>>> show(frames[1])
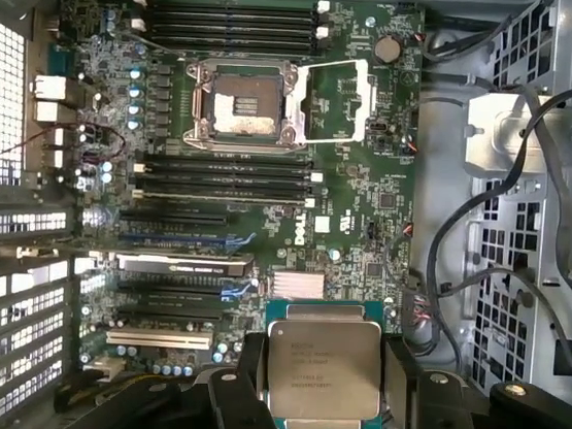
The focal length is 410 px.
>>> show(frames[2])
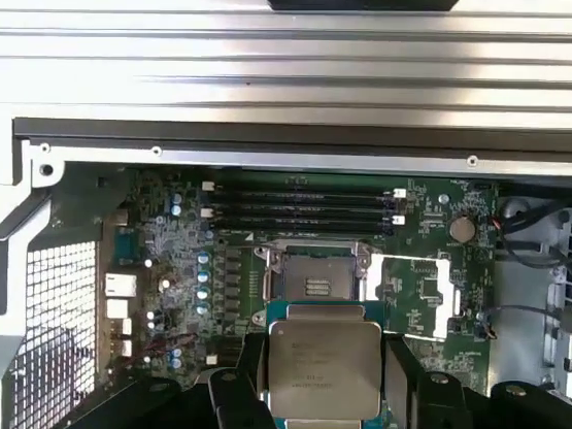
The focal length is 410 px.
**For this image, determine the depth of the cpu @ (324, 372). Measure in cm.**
15.4 centimetres

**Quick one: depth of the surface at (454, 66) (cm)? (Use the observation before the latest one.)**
35.4 centimetres

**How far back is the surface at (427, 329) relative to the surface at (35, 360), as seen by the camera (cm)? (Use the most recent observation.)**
10.0 centimetres

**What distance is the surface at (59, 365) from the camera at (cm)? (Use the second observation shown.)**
25.3 centimetres

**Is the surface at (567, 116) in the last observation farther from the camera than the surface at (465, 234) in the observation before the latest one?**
no

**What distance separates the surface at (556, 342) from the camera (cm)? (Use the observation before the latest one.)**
26.0 centimetres

